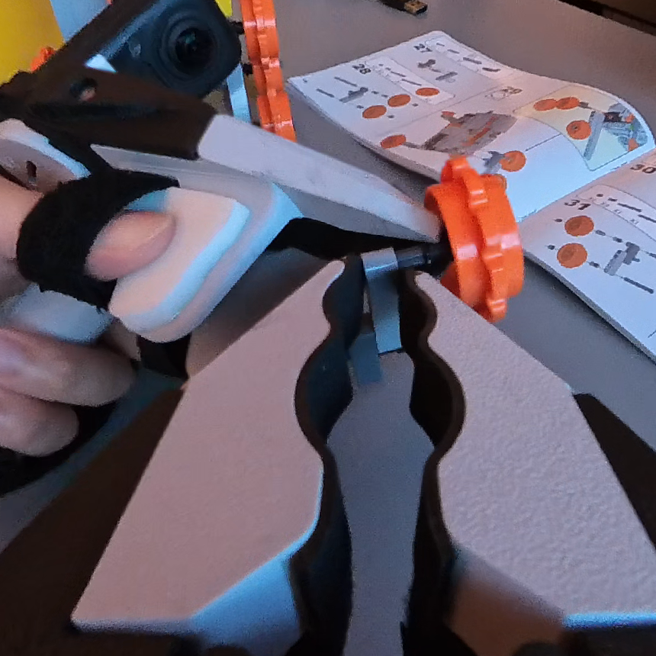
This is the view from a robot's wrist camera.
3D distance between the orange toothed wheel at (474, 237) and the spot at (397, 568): 10 cm
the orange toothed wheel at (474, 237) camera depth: 14 cm
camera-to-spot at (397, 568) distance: 18 cm
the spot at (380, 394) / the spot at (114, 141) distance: 12 cm
